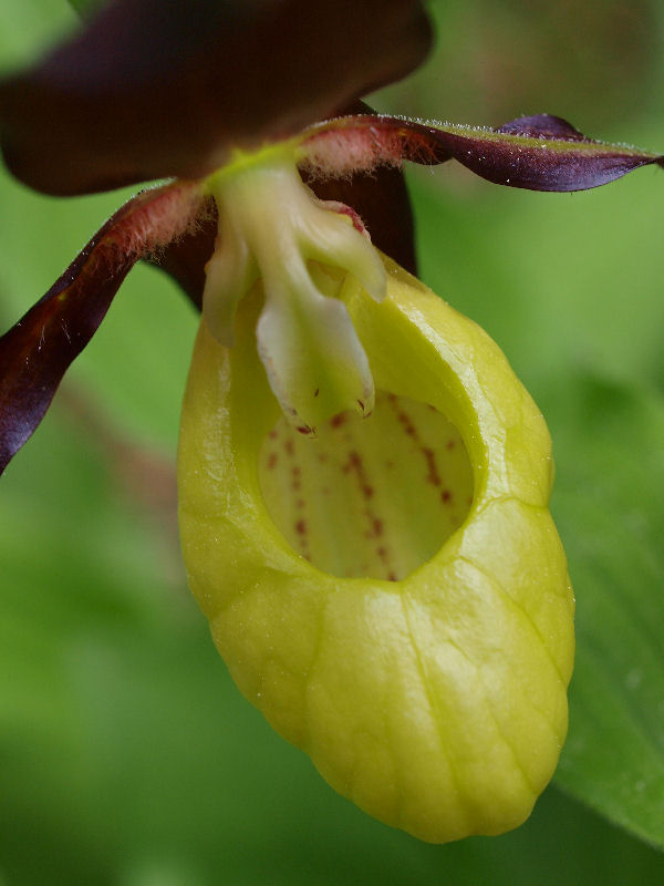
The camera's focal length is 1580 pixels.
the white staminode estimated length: 0.5 inches
